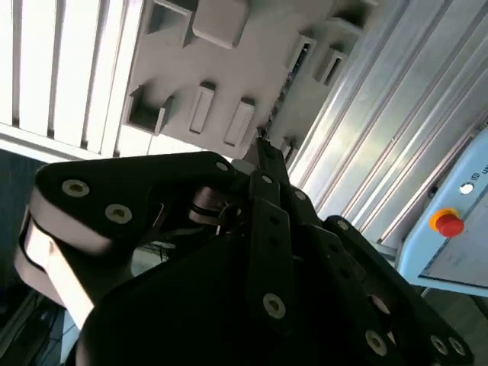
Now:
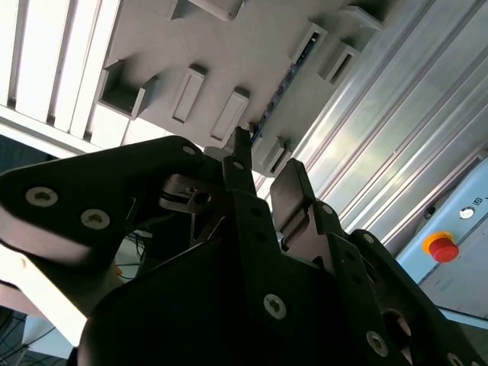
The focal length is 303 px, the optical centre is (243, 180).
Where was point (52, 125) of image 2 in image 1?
[85, 148]
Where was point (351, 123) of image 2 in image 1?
[349, 117]
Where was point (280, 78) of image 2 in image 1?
[280, 86]
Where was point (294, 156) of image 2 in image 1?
[301, 152]
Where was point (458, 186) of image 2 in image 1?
[456, 164]
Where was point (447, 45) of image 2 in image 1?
[427, 38]
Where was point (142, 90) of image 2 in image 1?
[162, 109]
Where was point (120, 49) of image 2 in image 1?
[139, 76]
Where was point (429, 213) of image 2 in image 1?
[432, 192]
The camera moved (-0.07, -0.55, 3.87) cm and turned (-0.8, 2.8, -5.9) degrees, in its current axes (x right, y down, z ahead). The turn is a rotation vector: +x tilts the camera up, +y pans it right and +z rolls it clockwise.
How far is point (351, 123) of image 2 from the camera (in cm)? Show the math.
Same point in image 1: (349, 117)
Lens distortion: small
Corrected for the turn = (349, 117) rotated by (0.8, -2.8, 5.9) degrees = (339, 124)
Parallax in x = 339 - 351 = -12 px
Pixels from centre = 339 - 243 = 96 px
Depth = (focal length × move right - pixels from centre × move ahead) / parallax = (303 × (-0.07) - 96 × 3.87) / (-12) = (-21.21 - 371.52) / (-12) = -392.73 / (-12) = 32.7 cm
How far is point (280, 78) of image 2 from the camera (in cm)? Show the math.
Same point in image 1: (280, 86)
Lens distortion: small
Corrected for the turn = (280, 86) rotated by (0.8, -2.8, 5.9) degrees = (275, 85)
Parallax in y = 85 - 78 = 7 px, too small to triangulate
Depth by eye ≈ 29.3 cm
